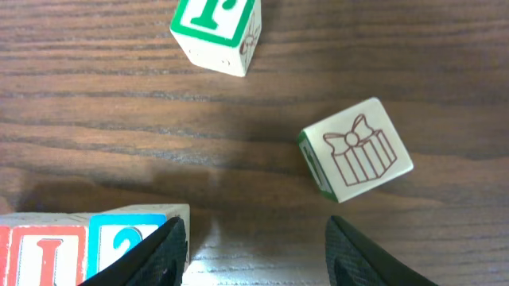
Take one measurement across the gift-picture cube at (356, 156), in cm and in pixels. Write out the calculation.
Real span ≈ 2.9 cm
Endpoints: (337, 113), (371, 188)
Span in pixels = √((371 − 337)² + (188 − 113)²) = 82 px
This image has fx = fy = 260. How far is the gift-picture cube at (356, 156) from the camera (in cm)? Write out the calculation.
Distance = focal length × real span / span in pixels = 260 × 2.9 / 82 = 9.2 cm
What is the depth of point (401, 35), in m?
0.128
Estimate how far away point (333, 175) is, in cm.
9.2
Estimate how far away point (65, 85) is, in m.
0.135
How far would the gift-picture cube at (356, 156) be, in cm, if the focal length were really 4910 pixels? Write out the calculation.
Distance = focal length × real span / span in pixels = 4910 × 2.9 / 82 = 173.6 cm
